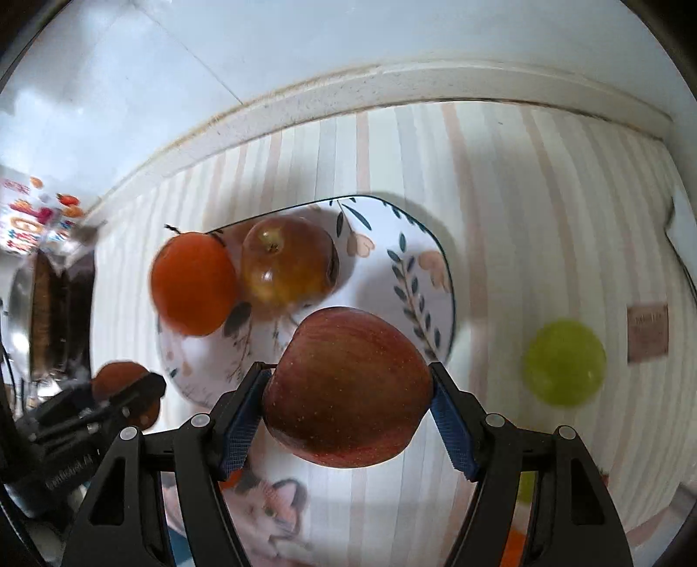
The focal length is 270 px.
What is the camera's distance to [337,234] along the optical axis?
0.20 metres

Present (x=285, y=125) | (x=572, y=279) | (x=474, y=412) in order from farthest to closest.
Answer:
(x=285, y=125)
(x=572, y=279)
(x=474, y=412)

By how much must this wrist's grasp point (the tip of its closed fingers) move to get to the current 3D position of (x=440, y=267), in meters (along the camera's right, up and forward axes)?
(0.058, 0.055, 0.033)

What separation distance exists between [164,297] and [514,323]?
0.26 meters

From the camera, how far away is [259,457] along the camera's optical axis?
0.22 m

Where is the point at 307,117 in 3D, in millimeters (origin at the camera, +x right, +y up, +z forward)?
(-41, 189, 238)

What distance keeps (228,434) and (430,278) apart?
0.481ft

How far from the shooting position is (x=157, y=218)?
308 mm

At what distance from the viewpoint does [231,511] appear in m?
0.22

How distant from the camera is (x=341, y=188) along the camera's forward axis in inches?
8.70

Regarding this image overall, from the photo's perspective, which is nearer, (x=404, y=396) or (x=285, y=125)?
(x=404, y=396)

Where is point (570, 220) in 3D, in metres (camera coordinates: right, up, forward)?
(0.183, 0.062, 0.158)

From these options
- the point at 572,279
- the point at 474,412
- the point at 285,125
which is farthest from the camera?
the point at 285,125

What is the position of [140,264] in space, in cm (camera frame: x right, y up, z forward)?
(-30.2, 4.7, 30.9)

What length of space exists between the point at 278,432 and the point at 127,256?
0.42 metres

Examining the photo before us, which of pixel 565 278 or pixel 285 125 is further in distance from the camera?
pixel 285 125

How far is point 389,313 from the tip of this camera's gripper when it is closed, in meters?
0.07

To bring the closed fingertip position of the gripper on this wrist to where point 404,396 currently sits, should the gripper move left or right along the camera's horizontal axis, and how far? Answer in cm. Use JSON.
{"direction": "right", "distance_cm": 1.8}

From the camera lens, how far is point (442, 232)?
0.627ft

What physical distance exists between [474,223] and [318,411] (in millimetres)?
175

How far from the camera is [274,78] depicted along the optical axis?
0.623 ft

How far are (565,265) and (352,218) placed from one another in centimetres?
17.3

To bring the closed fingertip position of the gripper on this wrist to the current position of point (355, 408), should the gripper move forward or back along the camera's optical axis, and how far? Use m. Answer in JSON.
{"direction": "back", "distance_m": 0.049}

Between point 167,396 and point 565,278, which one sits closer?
point 565,278

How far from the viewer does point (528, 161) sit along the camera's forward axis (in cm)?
17.2

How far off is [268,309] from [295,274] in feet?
0.25

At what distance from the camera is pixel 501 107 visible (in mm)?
182
